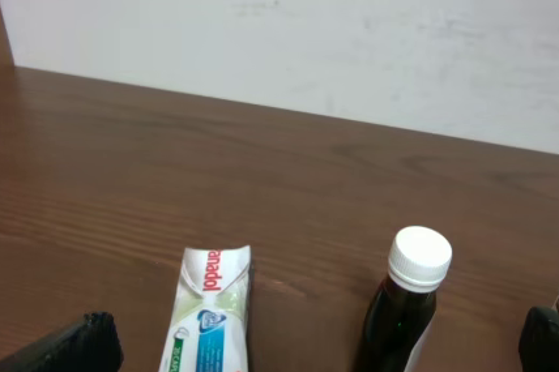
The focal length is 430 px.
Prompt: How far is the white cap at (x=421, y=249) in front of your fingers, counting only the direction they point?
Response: 10.6 cm ahead.

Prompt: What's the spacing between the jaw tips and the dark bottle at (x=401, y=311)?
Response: Around 13.8 cm to the dark bottle at (x=401, y=311).

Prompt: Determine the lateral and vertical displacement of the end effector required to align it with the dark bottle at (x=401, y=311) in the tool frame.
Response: To center the dark bottle at (x=401, y=311) on the tool axis, the gripper moves 4.8 cm to the right and 8.6 cm down.

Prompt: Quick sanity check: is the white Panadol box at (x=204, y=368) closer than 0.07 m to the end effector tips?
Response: nope

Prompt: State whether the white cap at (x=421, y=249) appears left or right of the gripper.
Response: Right, I think.

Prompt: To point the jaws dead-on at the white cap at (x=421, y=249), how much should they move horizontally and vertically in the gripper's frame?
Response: The sideways and vertical offset from the gripper's axis to the white cap at (x=421, y=249) is 5.6 cm to the right and 5.3 cm down.

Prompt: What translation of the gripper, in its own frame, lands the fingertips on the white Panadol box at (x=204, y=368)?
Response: It's 5.8 cm to the left, 12.4 cm down and 9.3 cm forward in the gripper's frame.

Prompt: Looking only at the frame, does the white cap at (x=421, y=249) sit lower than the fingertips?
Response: Nope.

